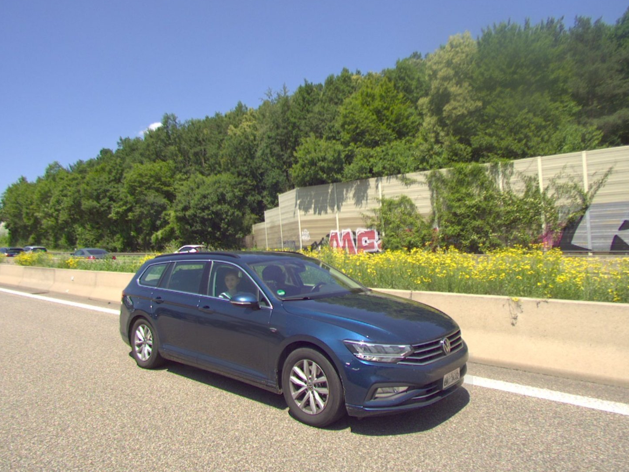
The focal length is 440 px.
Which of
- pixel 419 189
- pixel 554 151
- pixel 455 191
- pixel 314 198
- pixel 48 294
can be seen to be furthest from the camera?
pixel 314 198

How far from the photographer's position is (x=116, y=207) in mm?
57010

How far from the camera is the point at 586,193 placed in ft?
71.9

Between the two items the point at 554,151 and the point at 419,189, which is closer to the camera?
the point at 554,151

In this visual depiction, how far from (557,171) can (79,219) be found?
68.4m

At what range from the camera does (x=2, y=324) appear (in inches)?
349

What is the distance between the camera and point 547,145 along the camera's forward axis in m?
23.7

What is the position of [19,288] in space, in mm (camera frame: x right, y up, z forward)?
(-11665, -2014, 17144)

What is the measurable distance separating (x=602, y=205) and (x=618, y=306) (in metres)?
20.1

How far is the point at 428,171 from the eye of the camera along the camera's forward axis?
2847 centimetres

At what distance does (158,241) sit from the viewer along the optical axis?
54.2m

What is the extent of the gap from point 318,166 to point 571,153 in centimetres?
1597

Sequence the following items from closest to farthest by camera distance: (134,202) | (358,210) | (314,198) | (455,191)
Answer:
(455,191) < (358,210) < (314,198) < (134,202)

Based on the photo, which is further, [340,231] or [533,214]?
[340,231]

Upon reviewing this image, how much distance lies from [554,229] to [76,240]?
74.9 meters

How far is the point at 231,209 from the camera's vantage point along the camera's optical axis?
4424 centimetres

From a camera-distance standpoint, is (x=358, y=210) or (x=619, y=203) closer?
(x=619, y=203)

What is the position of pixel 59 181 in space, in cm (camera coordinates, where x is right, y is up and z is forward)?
(-4467, 922, 7599)

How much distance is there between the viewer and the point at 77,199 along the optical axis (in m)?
66.6

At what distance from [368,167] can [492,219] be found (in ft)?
31.4

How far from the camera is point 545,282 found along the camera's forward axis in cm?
602

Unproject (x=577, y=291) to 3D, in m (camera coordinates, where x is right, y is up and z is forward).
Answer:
(3.21, -0.65, 5.39)

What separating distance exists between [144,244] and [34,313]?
50.8 metres
